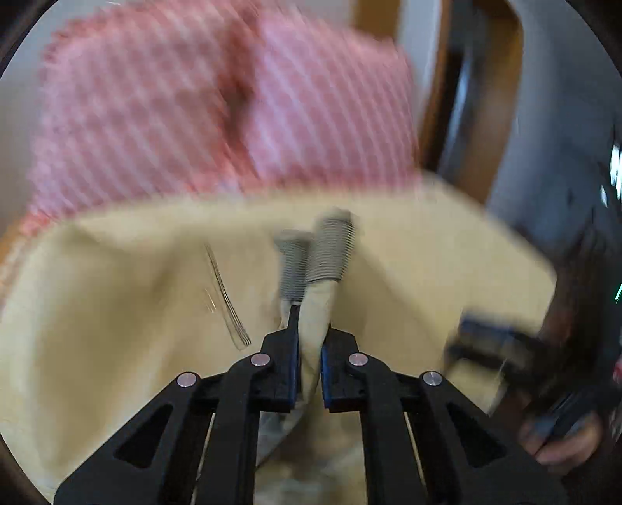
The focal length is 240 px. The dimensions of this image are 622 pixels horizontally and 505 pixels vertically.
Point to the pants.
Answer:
(117,311)

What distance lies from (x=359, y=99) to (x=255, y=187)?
0.267m

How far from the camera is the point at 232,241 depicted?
0.251 meters

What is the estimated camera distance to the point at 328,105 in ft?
1.241

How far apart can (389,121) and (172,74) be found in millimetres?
437

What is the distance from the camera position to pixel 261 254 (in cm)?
24.0

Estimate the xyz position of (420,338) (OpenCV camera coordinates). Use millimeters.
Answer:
(94, 72, 183)

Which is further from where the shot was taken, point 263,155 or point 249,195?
point 263,155

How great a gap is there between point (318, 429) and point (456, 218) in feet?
1.524

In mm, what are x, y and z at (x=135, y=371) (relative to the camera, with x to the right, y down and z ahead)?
(-121, 81, 118)

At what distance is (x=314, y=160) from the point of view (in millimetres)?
421

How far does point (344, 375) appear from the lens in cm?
6.7

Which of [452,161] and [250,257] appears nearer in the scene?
[250,257]

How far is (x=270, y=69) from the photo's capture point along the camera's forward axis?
358mm

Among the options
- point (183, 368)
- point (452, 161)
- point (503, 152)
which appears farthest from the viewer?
point (452, 161)

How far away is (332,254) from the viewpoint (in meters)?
0.109

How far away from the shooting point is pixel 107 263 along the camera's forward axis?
0.613ft

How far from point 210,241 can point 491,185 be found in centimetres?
162.0
